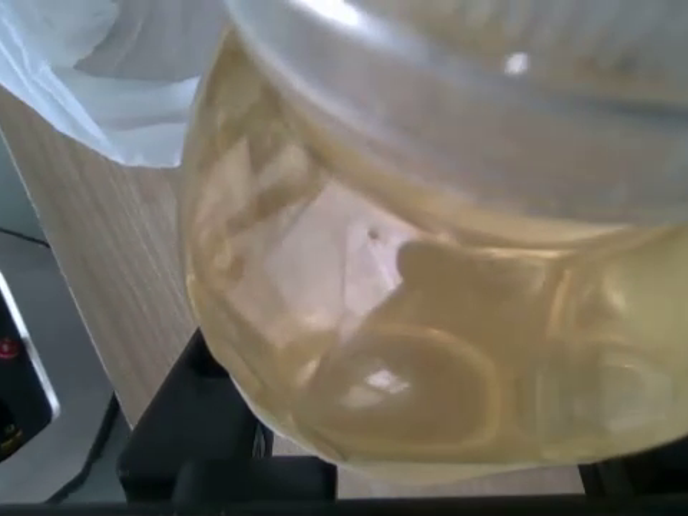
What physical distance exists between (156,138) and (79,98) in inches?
1.89

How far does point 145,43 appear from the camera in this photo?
37.4 cm

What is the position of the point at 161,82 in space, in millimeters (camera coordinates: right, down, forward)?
(-141, -136, 366)

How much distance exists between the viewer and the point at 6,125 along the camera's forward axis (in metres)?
0.33

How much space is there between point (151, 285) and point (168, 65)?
179 mm

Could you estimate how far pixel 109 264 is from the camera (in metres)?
0.32

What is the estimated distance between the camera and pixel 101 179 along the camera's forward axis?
13.20 inches

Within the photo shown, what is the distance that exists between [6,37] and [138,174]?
106 millimetres

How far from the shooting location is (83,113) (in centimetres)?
28.5

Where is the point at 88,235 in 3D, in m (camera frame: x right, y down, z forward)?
(-0.171, -0.015, 0.321)

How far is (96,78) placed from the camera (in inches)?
13.57

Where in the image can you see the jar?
[483, 316]

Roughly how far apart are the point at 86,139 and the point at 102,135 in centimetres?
1.4

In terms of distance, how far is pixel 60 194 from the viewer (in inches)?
12.75

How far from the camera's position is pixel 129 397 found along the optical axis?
11.77 inches
